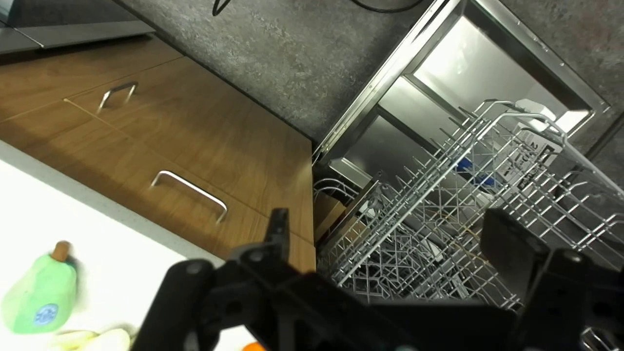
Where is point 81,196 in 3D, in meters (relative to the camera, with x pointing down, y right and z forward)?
(0.022, -0.258, 0.397)

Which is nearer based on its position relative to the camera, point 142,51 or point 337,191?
point 142,51

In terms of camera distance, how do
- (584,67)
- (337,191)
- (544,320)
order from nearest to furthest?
1. (544,320)
2. (337,191)
3. (584,67)

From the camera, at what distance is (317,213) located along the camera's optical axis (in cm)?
97.0

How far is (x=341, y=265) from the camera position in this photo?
0.666m

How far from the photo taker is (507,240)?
0.140 meters

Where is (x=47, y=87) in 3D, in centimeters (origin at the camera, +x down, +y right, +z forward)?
(-13.6, -40.8, 54.9)

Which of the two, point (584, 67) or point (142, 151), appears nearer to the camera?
point (142, 151)

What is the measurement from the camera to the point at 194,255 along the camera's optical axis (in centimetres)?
42.7

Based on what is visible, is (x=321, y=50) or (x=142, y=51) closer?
(x=142, y=51)

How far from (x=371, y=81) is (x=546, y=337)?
1.001 meters

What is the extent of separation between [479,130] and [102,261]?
53.9 cm

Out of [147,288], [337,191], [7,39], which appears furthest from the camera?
[337,191]

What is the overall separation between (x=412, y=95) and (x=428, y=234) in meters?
0.477

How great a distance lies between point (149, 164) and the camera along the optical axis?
0.545 meters

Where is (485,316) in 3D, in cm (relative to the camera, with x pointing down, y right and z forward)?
(3.6, 4.4, 9.2)

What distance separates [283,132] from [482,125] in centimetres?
64.0

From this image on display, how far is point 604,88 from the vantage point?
1.218m

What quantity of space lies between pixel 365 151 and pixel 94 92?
734 mm

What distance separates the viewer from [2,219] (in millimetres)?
392

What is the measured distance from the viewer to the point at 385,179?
729 millimetres

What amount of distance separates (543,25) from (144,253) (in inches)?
51.38

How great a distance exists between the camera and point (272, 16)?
1.157 metres
